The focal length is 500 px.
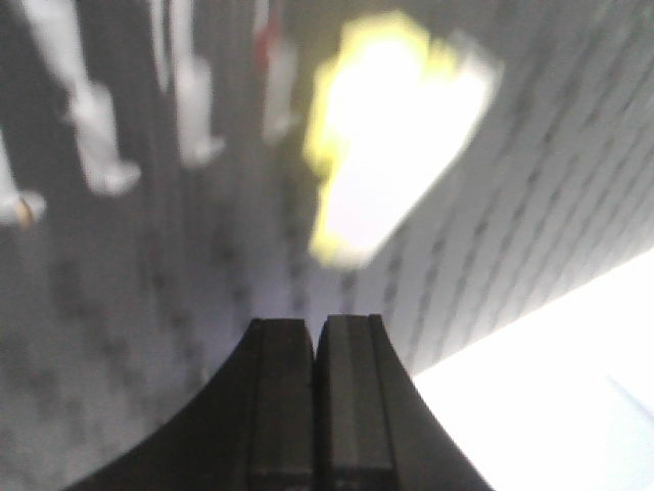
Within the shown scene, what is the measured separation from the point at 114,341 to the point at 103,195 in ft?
0.158

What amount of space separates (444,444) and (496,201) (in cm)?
11.5

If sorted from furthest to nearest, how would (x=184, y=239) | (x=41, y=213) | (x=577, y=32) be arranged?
(x=577, y=32)
(x=184, y=239)
(x=41, y=213)

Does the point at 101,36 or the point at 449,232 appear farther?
the point at 449,232

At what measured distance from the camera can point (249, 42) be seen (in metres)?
0.088

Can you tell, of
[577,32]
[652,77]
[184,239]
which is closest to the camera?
[184,239]

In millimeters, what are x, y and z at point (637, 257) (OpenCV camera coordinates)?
(186, 19, 295)

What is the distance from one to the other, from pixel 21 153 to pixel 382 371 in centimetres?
7.1

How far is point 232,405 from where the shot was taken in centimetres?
7.9

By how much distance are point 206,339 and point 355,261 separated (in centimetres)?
4.9

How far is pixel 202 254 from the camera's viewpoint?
121 mm

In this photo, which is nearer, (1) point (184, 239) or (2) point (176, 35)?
(2) point (176, 35)

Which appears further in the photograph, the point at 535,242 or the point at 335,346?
the point at 535,242

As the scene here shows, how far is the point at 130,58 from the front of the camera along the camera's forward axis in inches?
3.18

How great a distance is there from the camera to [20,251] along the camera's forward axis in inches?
3.77

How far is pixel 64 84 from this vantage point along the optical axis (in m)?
0.079

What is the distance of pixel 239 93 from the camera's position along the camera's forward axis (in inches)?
3.71

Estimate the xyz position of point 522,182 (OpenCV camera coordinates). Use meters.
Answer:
(0.070, -0.014, 0.172)

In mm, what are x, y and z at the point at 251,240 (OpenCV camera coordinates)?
(-16, 4, 126)

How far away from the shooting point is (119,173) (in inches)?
3.71

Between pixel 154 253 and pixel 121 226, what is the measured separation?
0.012 metres

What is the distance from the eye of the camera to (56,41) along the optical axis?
0.074m

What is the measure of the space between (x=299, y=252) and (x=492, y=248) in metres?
0.092
